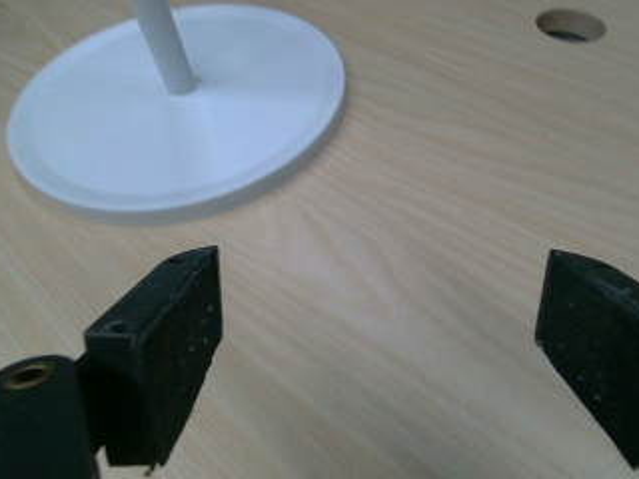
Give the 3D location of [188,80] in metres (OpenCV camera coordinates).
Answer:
(-0.082, -0.100, 0.275)

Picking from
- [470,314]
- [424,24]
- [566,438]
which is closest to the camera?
[566,438]

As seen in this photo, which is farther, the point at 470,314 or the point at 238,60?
the point at 238,60

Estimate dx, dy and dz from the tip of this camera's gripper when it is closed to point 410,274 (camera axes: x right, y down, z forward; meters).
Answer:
(0.030, 0.010, 0.091)

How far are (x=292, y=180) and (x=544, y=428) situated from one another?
0.548 ft

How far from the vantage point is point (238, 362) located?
0.606ft

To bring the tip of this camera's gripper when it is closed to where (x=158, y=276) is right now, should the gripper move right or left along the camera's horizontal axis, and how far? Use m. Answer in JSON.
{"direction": "left", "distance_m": 0.044}

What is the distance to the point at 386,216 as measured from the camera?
0.22 metres

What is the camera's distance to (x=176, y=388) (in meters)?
0.08

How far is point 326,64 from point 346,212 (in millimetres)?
117

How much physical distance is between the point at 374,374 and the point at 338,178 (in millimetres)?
111

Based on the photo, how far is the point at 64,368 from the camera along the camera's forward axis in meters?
0.06

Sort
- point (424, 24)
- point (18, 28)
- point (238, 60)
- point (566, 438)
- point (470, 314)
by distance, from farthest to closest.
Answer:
point (18, 28), point (424, 24), point (238, 60), point (470, 314), point (566, 438)

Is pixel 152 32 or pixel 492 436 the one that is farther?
pixel 152 32

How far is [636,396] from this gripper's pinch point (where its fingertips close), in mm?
61

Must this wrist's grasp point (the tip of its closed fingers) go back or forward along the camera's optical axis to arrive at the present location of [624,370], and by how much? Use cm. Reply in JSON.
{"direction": "back", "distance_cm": 4.1}

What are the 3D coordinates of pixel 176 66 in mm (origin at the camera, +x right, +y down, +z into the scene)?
(-86, -105, 265)

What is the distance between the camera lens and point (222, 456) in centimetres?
16.4

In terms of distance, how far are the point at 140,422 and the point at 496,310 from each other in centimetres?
16.2

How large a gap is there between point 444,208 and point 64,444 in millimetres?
203

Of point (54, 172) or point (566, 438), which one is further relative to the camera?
point (54, 172)

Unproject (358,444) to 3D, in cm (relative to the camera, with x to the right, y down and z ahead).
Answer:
(1.5, 7.7, 16.3)

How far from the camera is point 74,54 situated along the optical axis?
314mm

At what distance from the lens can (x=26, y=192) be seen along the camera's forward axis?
25.3cm

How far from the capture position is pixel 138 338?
0.07m

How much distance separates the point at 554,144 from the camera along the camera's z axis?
246 mm

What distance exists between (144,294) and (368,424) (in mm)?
120
